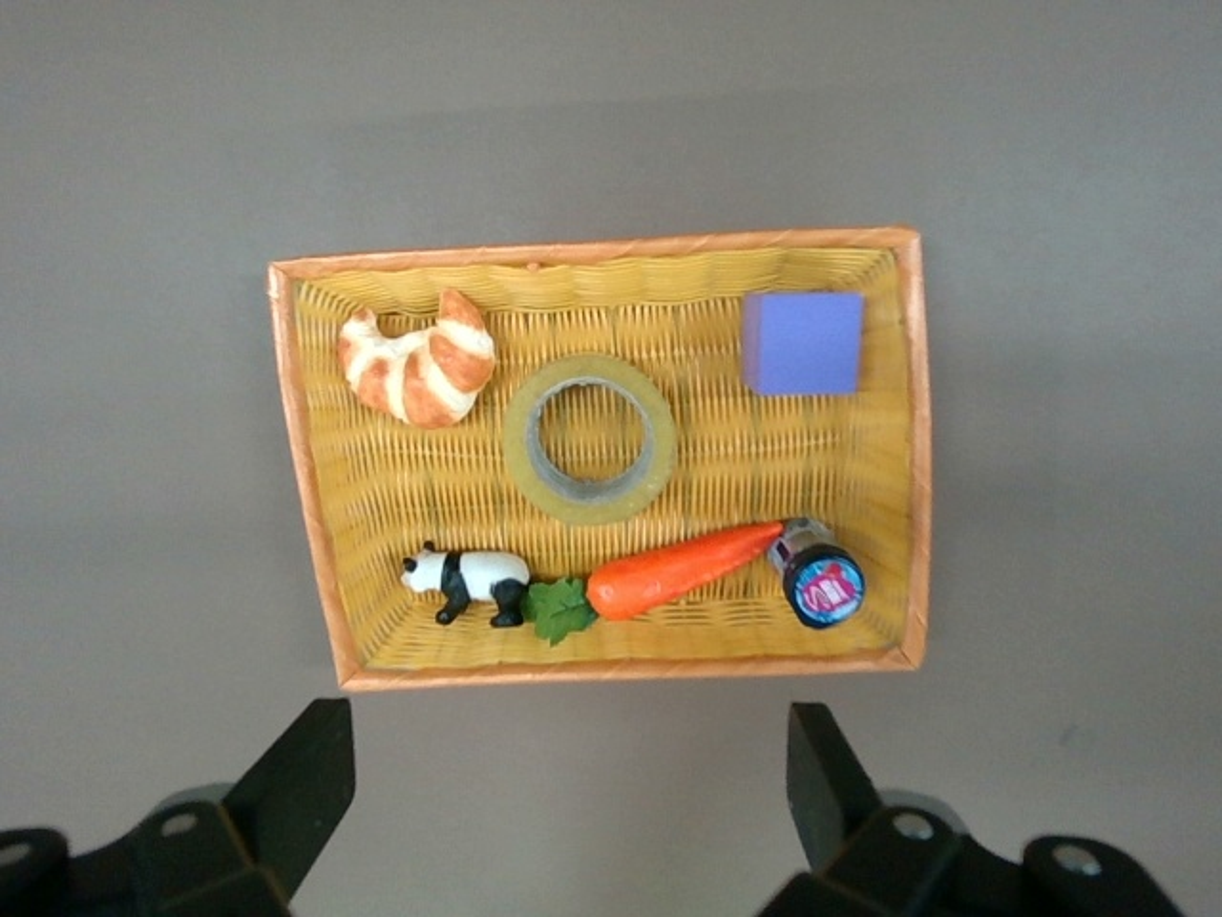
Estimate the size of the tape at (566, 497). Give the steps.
True span ~ 10.8 cm
Opposite edges: (507, 456), (672, 423)
Span in pixels = sqrt((672 - 507)**2 + (456 - 423)**2) = 168 px
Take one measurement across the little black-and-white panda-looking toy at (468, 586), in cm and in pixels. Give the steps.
True span ~ 8.7 cm
Opposite edges: (401, 577), (524, 595)
Span in pixels = sqrt((524 - 401)**2 + (595 - 577)**2) = 124 px
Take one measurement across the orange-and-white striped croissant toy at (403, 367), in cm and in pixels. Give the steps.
True span ~ 9.8 cm
Opposite edges: (347, 382), (494, 345)
Span in pixels = sqrt((494 - 347)**2 + (382 - 345)**2) = 152 px
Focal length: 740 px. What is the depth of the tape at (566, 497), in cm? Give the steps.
Distance from the camera = focal length * true span / span in pixels = 740 * 10.8 / 168 = 47.6 cm
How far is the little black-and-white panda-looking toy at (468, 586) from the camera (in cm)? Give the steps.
Distance from the camera = focal length * true span / span in pixels = 740 * 8.7 / 124 = 51.9 cm
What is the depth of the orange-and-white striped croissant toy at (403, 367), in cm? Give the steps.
Distance from the camera = focal length * true span / span in pixels = 740 * 9.8 / 152 = 47.7 cm
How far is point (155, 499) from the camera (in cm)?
53.8
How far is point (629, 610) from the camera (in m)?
0.512
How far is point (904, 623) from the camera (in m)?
0.484
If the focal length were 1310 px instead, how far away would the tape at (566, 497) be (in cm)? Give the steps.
Distance from the camera = focal length * true span / span in pixels = 1310 * 10.8 / 168 = 84.2 cm
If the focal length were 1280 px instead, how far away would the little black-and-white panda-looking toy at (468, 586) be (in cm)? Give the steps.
Distance from the camera = focal length * true span / span in pixels = 1280 * 8.7 / 124 = 89.8 cm
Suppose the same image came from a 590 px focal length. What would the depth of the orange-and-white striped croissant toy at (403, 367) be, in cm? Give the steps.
Distance from the camera = focal length * true span / span in pixels = 590 * 9.8 / 152 = 38.0 cm
